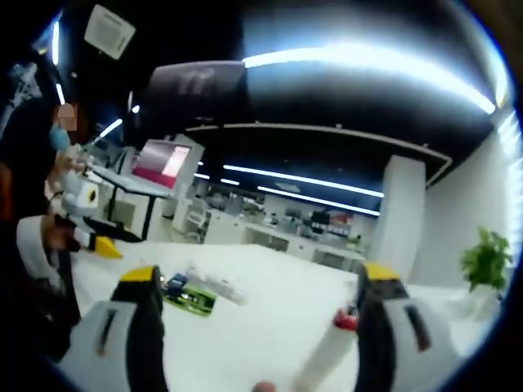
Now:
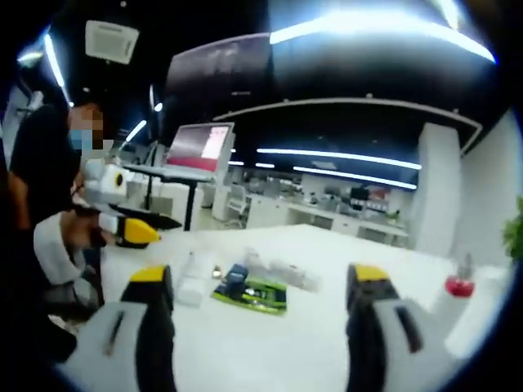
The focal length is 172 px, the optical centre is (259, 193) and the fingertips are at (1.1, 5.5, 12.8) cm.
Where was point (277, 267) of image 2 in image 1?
[211, 280]
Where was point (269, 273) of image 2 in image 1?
[204, 283]
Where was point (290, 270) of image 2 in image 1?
[222, 284]
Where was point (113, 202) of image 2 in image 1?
[87, 215]
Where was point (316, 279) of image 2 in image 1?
[244, 294]
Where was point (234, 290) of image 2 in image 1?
[172, 293]
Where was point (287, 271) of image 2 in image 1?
[219, 284]
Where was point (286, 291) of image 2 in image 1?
[215, 299]
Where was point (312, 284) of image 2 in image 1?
[240, 298]
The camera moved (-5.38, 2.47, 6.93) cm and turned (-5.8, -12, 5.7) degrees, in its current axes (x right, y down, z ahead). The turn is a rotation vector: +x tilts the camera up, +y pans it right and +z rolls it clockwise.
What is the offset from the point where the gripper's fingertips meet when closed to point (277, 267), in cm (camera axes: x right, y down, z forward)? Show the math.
In image 1: (211, 280)
Lens distortion: too large to triangulate
Depth ≈ 33.5 cm
Right of the camera ≈ 3.7 cm
Down from the camera ≈ 15.5 cm
Offset = (right, down, depth) - fingertips = (3.7, 15.5, 33.5) - (1.1, 5.5, 12.8) = (2.6, 10.0, 20.7) cm
Between the fingers? no
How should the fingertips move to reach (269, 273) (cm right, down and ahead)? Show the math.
In image 1: (204, 283)
Lens distortion: too large to triangulate
Depth ≈ 32.1 cm
Right of the camera ≈ 1.9 cm
Down from the camera ≈ 16.1 cm
Offset = (right, down, depth) - fingertips = (1.9, 16.1, 32.1) - (1.1, 5.5, 12.8) = (0.8, 10.6, 19.3) cm
Between the fingers? no
